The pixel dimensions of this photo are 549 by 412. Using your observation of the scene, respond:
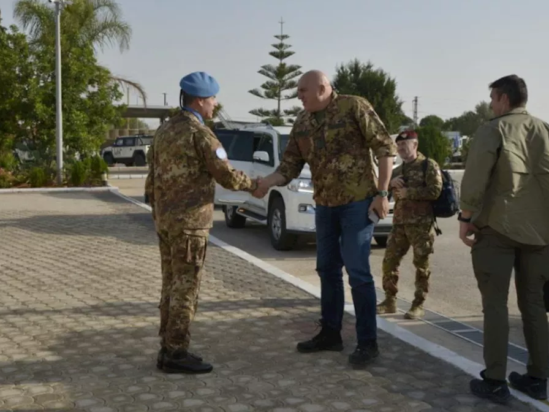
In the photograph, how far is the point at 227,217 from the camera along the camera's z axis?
50.8 ft

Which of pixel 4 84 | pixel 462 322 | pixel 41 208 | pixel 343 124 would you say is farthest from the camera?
pixel 4 84

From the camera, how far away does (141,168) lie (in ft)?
157

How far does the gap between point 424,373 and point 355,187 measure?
1.29 m

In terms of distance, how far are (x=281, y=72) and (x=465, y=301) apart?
46.1 metres

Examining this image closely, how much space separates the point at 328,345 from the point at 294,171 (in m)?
1.27

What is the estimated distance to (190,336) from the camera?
21.2ft

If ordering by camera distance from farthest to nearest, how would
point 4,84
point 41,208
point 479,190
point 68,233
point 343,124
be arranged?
point 4,84 → point 41,208 → point 68,233 → point 343,124 → point 479,190

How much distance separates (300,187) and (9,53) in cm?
1972

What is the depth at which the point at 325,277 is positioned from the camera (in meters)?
6.07

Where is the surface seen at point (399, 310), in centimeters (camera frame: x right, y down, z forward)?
(116, 97, 791)

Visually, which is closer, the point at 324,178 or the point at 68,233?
the point at 324,178

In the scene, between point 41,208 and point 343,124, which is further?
point 41,208

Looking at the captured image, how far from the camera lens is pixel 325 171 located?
228 inches

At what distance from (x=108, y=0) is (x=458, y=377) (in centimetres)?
3359

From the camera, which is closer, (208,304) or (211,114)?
(211,114)

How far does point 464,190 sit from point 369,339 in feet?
4.48

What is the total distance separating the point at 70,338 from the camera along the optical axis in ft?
21.4

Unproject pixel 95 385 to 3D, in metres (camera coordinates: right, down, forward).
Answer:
(-1.10, 1.10, 5.25)

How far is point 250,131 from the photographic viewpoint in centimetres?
1474

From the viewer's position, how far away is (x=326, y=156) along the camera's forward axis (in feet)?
19.1

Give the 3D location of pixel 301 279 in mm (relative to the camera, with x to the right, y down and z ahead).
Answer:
(312, 844, 9734)

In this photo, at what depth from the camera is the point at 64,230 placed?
14.1 meters
